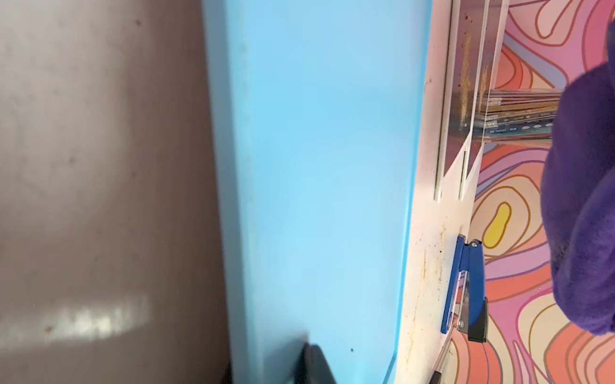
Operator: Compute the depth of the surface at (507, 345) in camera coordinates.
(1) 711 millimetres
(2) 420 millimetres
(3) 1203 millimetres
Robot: 1
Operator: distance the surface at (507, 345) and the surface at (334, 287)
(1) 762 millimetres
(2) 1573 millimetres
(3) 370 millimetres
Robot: 1
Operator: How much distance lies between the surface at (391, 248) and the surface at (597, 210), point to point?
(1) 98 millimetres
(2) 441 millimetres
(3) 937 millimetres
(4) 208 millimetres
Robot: 1
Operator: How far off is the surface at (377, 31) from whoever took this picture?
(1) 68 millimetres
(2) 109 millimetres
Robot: 2
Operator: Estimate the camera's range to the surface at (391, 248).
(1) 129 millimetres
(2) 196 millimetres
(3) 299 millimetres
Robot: 2
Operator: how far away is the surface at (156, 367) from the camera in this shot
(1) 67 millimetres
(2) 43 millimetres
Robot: 1
